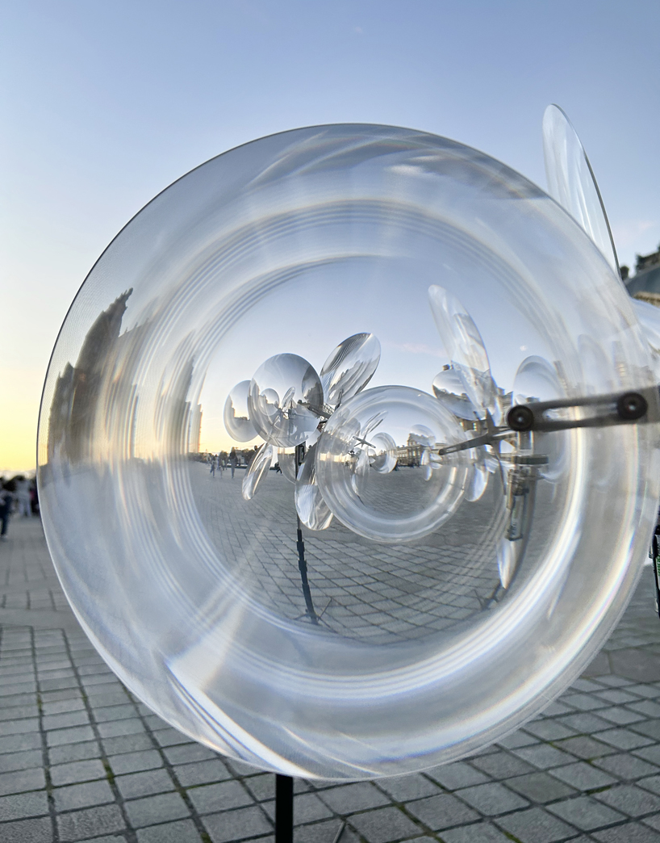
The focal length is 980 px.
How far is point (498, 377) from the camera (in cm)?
91.7
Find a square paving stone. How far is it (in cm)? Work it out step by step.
Pixel: (586, 812)
Endpoints: (548, 807), (624, 819)
Apparent size = √((624 − 548)² + (819 − 807)²) = 77 px
Actual size ≈ 14.0 cm
Depth = focal length × actual size ÷ apparent size = 980 × 14.0 ÷ 77 = 178.2 cm
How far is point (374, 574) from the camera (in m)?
0.941
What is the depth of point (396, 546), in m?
0.945
